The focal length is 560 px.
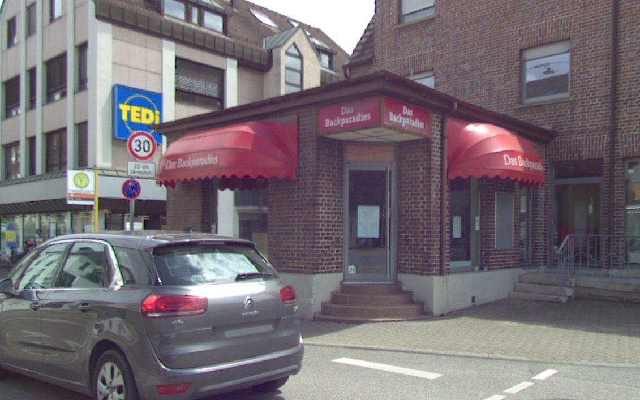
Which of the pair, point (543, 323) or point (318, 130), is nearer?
point (543, 323)

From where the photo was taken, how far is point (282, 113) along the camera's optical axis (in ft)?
35.8

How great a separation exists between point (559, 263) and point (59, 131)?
20.5 meters

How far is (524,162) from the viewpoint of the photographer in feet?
35.5

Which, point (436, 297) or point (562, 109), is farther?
point (562, 109)

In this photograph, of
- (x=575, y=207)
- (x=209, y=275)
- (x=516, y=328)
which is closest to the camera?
(x=209, y=275)

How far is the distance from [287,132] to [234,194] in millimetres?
3879

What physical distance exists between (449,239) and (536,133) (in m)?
4.28

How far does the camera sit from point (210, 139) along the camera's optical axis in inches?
435

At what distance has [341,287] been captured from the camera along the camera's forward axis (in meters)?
4.56

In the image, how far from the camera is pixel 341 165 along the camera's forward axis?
10.6 meters

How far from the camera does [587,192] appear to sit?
58.1 ft

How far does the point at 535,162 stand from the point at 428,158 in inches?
95.7

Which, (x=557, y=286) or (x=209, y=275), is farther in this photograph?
(x=557, y=286)

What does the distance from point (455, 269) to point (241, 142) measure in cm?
484

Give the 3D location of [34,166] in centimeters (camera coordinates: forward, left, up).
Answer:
(2705, 1334, 149)

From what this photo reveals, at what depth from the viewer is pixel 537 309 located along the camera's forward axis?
34.6ft

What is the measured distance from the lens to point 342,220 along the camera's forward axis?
10.6 metres

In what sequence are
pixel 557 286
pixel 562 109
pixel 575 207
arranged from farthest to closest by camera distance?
pixel 575 207
pixel 562 109
pixel 557 286

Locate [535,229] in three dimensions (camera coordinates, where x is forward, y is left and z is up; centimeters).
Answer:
(1370, -530, -71)

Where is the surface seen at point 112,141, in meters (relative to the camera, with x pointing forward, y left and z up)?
(22.14, 7.97, 2.18)

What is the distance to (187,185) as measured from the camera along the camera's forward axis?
1295 cm

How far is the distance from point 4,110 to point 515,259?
26.8m
